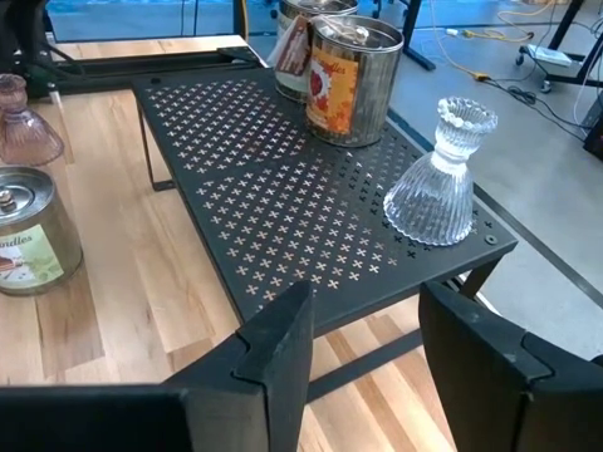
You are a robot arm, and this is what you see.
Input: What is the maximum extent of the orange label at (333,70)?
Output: Probably 6.1 cm.
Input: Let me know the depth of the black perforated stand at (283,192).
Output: Around 30.9 cm.
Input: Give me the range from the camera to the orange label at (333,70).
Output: The depth is 32.3 cm.
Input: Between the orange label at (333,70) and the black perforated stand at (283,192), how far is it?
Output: approx 10.6 cm
